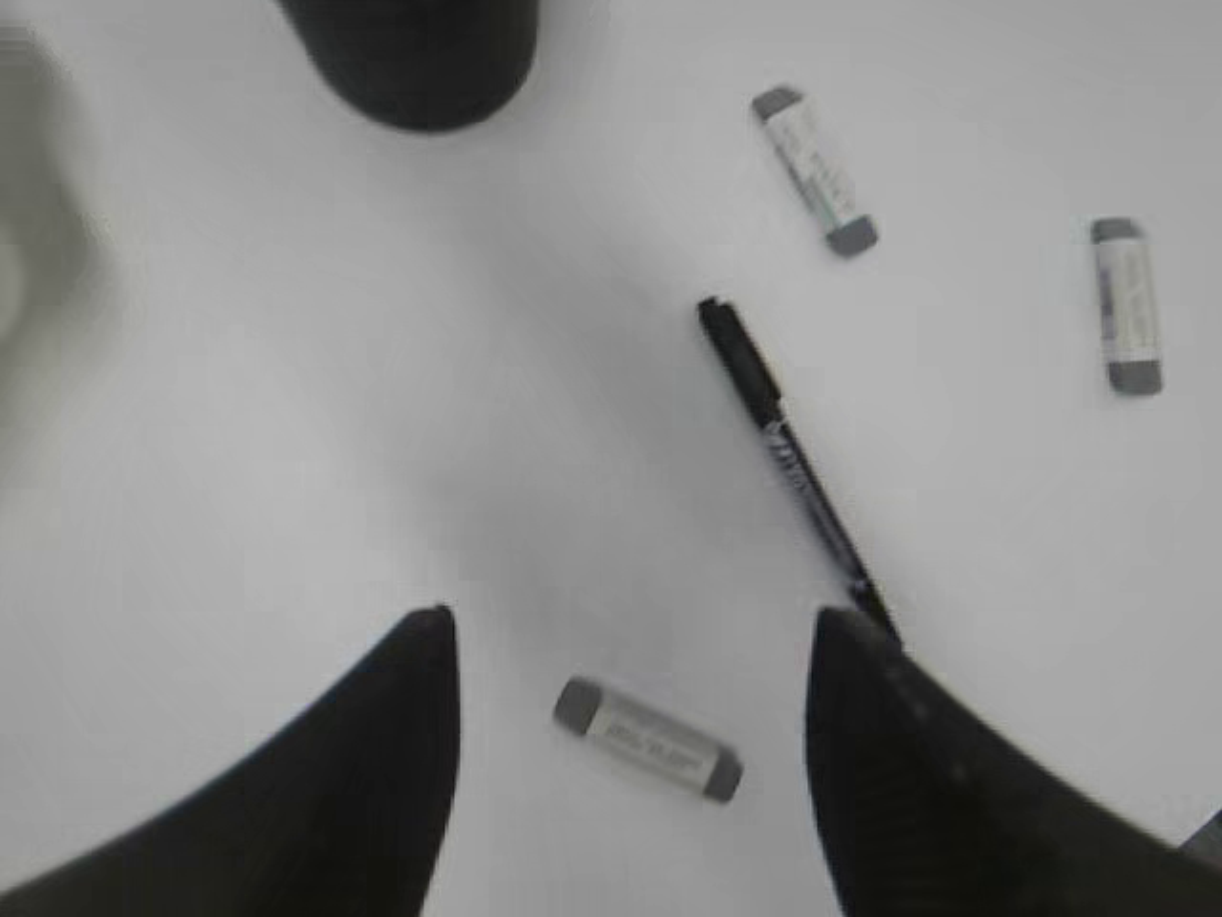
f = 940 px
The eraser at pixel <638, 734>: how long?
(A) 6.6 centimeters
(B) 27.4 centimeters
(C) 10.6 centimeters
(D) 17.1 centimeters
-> (A) 6.6 centimeters
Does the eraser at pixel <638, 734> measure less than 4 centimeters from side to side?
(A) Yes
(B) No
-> (A) Yes
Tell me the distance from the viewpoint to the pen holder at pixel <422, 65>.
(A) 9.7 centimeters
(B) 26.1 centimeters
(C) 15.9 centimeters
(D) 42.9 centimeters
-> (B) 26.1 centimeters
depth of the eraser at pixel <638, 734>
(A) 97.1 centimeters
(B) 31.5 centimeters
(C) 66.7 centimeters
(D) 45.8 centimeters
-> (B) 31.5 centimeters
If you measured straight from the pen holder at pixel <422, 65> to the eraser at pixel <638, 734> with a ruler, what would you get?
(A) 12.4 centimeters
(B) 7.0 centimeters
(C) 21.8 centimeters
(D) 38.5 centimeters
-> (C) 21.8 centimeters
